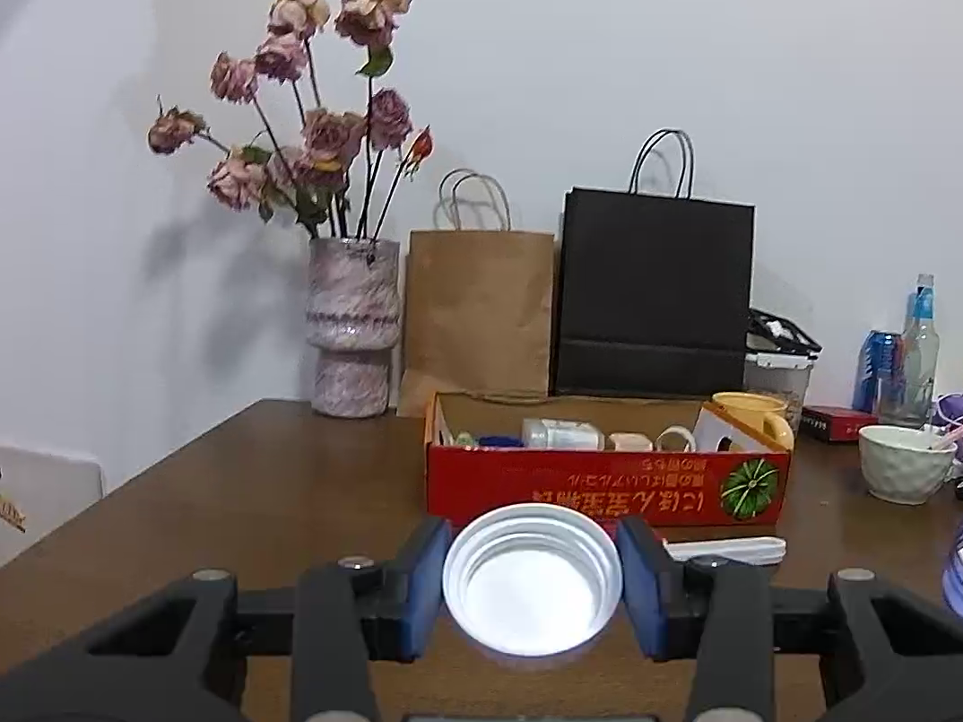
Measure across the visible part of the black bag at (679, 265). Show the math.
Actual size ≈ 25.8 cm
Endpoints: (560, 258), (751, 270)
Apparent size = √((751 - 560)² + (270 - 258)²) = 191 px
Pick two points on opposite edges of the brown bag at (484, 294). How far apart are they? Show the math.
Actual size ≈ 20.8 cm
Endpoints: (405, 290), (551, 299)
Apparent size = √((551 - 405)² + (299 - 290)²) = 146 px
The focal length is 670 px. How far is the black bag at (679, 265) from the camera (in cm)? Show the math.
Distance = focal length · actual size / apparent size = 670 · 25.8 / 191 = 90.5 cm
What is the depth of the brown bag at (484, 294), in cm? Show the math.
Distance = focal length · actual size / apparent size = 670 · 20.8 / 146 = 95.5 cm
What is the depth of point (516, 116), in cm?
93.5
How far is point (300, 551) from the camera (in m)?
0.474
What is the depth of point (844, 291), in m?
0.986
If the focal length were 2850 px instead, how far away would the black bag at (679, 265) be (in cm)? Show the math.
Distance = focal length · actual size / apparent size = 2850 · 25.8 / 191 = 385.0 cm
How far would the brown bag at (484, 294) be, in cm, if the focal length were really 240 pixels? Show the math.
Distance = focal length · actual size / apparent size = 240 · 20.8 / 146 = 34.2 cm
